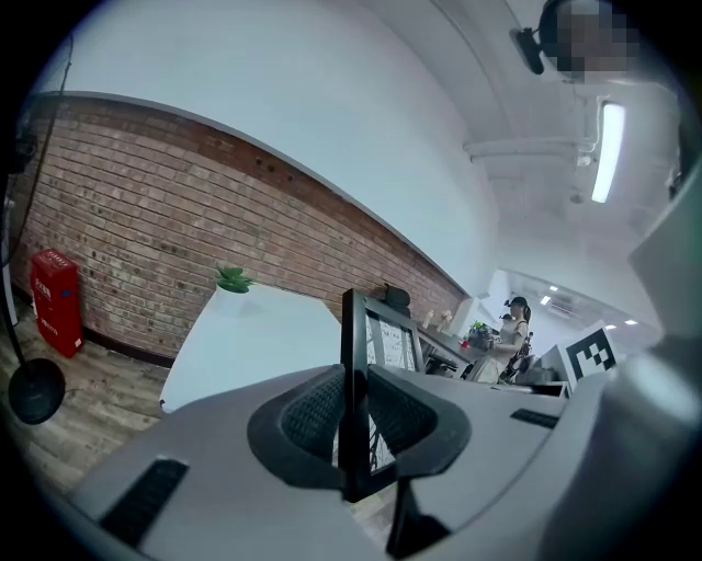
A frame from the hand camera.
Prompt: please estimate depth for the surface at <445, 342>
1: 146.2 centimetres
2: 49.0 centimetres
3: 84.6 centimetres
Response: 1

Prompt: please estimate depth for the table located at <253, 340>
1: 23.8 centimetres
2: 43.7 centimetres
Response: 2

Prompt: please estimate depth for the surface at <238, 310>
1: 48.9 centimetres
2: 103.5 centimetres
Response: 1

Prompt: please estimate depth for the surface at <487, 347>
1: 101.0 centimetres
2: 149.2 centimetres
Response: 2

Prompt: please estimate depth for the surface at <342, 161>
1: 30.4 centimetres
2: 18.6 centimetres
3: 81.6 centimetres
4: 49.8 centimetres
Response: 3

Prompt: please estimate depth for the surface at <507, 296>
1: 213.0 centimetres
2: 317.1 centimetres
Response: 2

Prompt: how about the surface at <296, 309>, is it farther than 40 centimetres from the camera
1: No
2: Yes
Response: 2

